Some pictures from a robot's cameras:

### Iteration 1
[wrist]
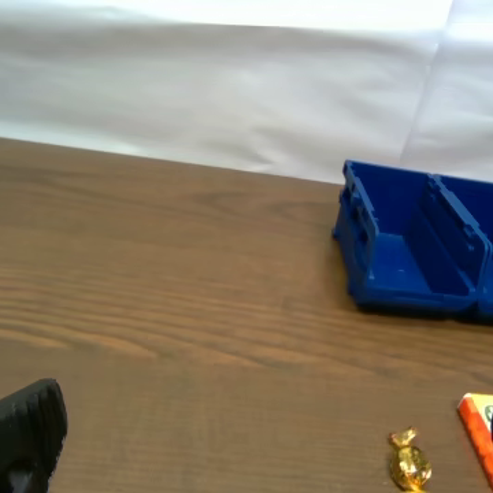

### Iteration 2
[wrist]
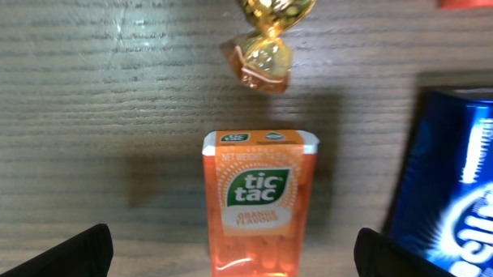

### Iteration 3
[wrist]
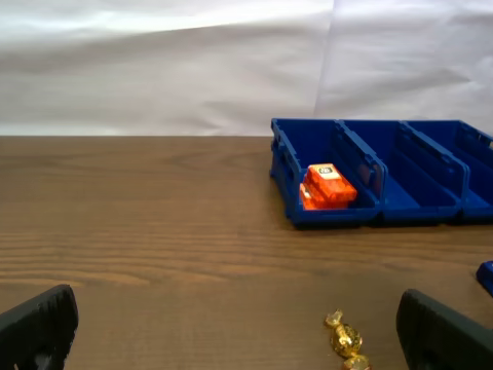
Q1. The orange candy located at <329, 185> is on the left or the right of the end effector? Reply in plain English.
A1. Aligning the TCP with the orange candy located at <329, 185> requires a shift to the right.

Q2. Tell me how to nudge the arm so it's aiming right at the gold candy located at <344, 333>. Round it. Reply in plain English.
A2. Lining up the fingers on the gold candy located at <344, 333> means moving them 8 cm right and 15 cm down.

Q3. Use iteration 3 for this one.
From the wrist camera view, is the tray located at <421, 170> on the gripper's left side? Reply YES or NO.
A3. NO

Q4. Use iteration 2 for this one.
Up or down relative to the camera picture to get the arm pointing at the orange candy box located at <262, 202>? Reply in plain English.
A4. In the wrist camera image, pointing straight at the orange candy box located at <262, 202> requires the gripper to move up.

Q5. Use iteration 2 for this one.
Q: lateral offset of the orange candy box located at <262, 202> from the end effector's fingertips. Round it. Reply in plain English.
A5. In the left-right direction, the orange candy box located at <262, 202> is displaced from the claw by 1 cm right.

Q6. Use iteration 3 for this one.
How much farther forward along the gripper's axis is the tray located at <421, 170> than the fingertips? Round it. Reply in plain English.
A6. Along where the gripper points, the separation between its tips and the tray located at <421, 170> is 34 cm.

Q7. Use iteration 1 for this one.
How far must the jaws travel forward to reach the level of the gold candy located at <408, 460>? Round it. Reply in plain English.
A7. Depth-wise, along the approach, the gold candy located at <408, 460> lies in front of the fingers by 11 cm.

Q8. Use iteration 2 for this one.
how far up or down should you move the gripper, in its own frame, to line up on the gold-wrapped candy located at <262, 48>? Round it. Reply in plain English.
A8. In the end effector frame, the vertical misalignment between the approach axis and the gold-wrapped candy located at <262, 48> is 7 cm up.

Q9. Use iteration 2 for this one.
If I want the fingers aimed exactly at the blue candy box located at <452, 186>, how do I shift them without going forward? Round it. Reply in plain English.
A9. In the wrist camera view, aligning the jaws with the blue candy box located at <452, 186> takes a move of 7 cm right and 2 cm up.

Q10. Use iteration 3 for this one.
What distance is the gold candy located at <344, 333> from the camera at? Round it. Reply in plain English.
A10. Seen from the camera, the gold candy located at <344, 333> lies at a depth of 27 cm.

